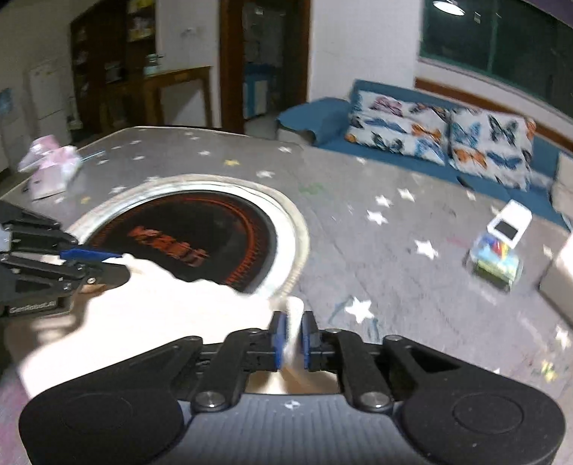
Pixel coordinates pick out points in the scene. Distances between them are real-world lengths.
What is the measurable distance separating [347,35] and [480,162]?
1234 millimetres

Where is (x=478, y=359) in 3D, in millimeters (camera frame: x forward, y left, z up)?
(164, -150, -97)

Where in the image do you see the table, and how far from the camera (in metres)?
(367, 253), 0.266 metres

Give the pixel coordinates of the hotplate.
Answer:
(187, 238)

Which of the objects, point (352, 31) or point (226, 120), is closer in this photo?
point (352, 31)

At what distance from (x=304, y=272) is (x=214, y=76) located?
2.516m

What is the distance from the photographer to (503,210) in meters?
0.331

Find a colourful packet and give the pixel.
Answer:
(495,264)

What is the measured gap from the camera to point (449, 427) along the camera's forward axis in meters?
0.038

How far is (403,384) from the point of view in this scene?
0.063 m

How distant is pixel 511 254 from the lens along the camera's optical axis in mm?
244

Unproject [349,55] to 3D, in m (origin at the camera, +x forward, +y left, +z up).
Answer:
(1.671, -0.434, 1.266)

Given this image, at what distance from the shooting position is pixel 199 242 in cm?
28.2

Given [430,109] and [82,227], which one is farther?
[430,109]

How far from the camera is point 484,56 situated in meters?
1.634

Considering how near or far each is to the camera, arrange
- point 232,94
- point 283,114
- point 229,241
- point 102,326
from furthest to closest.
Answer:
point 232,94
point 283,114
point 229,241
point 102,326

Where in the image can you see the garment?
[149,306]

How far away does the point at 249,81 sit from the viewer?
2.818m

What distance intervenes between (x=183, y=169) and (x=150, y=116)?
1884mm

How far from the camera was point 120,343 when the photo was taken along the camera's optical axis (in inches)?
6.28

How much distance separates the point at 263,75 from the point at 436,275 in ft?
11.344
